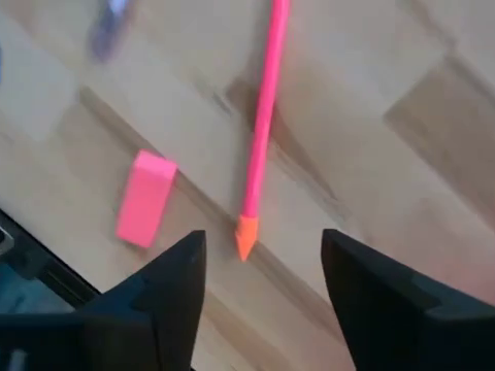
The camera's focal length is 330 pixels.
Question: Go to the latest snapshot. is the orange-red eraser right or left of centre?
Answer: Left.

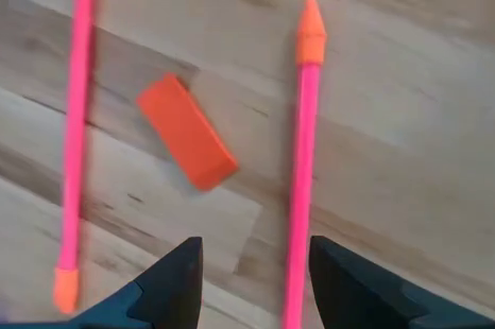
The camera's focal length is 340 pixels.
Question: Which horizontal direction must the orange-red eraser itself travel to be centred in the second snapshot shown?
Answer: Right.

